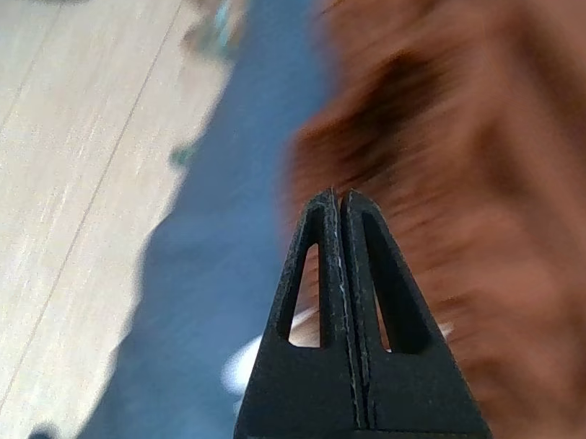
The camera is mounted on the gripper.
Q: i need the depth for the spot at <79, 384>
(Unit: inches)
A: 34.3
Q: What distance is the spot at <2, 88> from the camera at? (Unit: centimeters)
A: 98.3
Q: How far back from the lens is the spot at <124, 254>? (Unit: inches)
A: 36.2
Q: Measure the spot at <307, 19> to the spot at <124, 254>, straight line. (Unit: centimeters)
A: 77.8
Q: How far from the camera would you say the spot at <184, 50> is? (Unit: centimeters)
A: 100.9
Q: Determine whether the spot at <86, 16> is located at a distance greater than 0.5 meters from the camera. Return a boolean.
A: True
